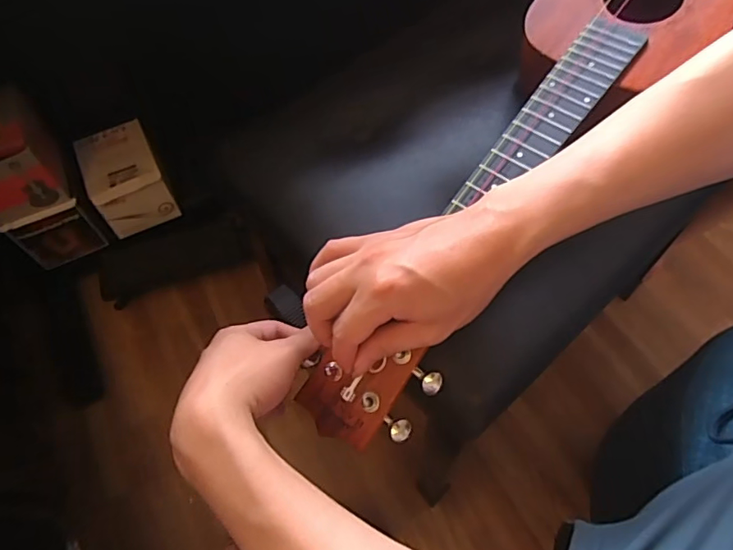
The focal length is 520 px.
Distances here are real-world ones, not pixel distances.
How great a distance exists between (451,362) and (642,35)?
0.967 feet

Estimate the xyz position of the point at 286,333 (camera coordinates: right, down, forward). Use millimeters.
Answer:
(-61, 45, 395)

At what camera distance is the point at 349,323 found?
31.2cm

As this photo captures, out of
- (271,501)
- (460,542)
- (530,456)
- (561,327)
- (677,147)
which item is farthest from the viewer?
(530,456)

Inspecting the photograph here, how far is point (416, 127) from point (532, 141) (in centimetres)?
12.6

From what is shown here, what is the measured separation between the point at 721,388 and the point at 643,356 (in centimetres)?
48.0

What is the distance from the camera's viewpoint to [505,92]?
0.492 m

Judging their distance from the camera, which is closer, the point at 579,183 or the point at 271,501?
the point at 271,501

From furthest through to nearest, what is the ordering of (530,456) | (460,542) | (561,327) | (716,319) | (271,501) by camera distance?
(716,319), (530,456), (460,542), (561,327), (271,501)

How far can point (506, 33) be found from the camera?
21.97 inches

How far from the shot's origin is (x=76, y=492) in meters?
0.775

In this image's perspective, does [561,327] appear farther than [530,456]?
No

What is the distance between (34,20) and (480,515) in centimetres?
97.6

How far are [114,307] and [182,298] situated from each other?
12.4 centimetres

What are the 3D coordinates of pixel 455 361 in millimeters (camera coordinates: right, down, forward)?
(62, 61, 364)

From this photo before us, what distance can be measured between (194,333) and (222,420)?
79.5 centimetres

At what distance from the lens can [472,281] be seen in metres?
0.306

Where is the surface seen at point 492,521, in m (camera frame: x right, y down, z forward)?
(0.189, 0.369, 0.776)

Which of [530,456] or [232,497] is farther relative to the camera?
[530,456]

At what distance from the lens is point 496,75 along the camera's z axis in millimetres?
510

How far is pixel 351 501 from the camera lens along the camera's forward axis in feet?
2.627

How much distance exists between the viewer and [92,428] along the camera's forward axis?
867 mm

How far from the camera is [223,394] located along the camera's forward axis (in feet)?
0.952
